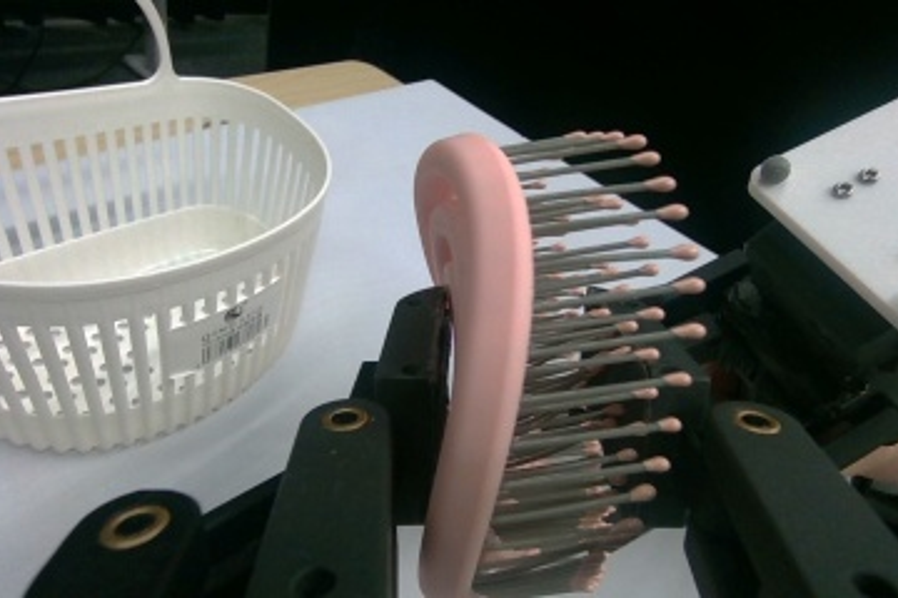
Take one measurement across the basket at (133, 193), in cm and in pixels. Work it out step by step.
Real size ~ 15.2 cm
Edge pixels: (135, 83), (135, 442)
Size in the image = 442 - 83 = 359 px
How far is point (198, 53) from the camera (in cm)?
185.0
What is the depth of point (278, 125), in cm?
26.1
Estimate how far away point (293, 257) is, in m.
0.22
